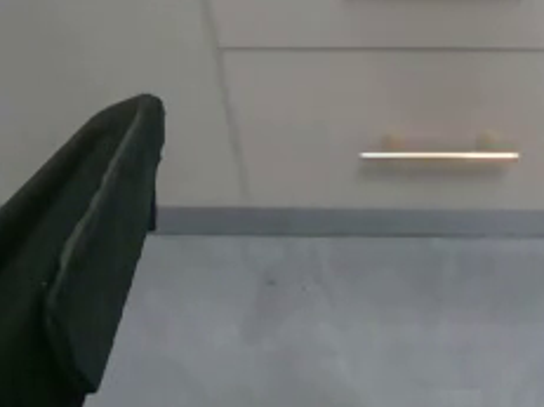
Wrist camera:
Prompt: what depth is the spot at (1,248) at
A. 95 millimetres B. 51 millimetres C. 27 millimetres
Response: A

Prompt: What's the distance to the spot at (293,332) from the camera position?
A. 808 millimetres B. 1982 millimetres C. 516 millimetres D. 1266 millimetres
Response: A

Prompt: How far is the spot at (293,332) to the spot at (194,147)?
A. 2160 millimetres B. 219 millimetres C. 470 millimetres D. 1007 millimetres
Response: B

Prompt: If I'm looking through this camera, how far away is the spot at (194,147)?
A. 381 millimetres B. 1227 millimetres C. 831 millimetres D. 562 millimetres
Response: C

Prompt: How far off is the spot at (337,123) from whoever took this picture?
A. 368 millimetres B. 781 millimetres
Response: B

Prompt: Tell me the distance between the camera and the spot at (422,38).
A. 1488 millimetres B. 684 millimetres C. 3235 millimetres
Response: B

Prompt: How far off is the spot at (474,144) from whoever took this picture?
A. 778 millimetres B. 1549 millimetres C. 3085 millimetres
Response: A

